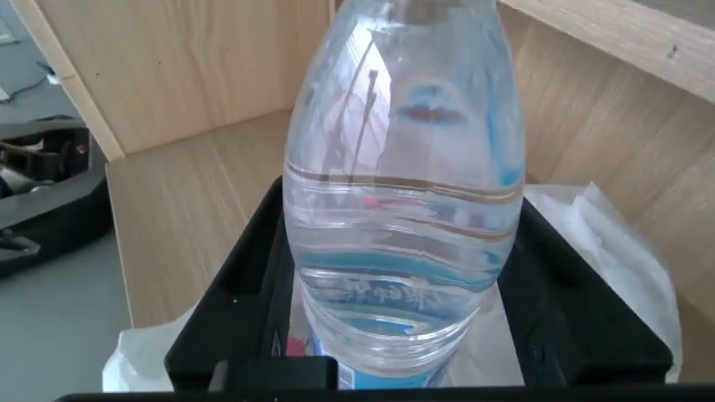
Depth reading at the spot at (257, 276)? Round it. Answer: ~9 centimeters
Work out how far the spot at (88, 222) is from the camera's viewpoint. Round it. Answer: ~115 centimeters
How far away does the spot at (642, 191) sit from the point where this was shot? Round it. Answer: ~34 centimeters
Along the viewing direction, how far away is the spot at (713, 280)? Round it. Answer: ~32 centimeters
How far back from the lens is the spot at (69, 265)? Round it. Answer: ~119 centimeters
Which object has the greater depth, the spot at (197, 348) or the spot at (549, 197)? Answer: The spot at (549, 197)
Measure the straight-line distance from the spot at (69, 265) to the spot at (549, 197). Round it. Answer: ~144 centimeters
